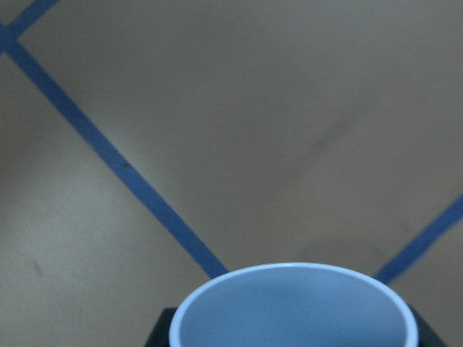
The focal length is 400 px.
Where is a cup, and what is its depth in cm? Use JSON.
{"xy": [280, 321], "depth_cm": 16.1}
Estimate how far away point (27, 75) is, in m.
0.23
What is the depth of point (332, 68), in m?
0.22
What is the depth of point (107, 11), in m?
0.23
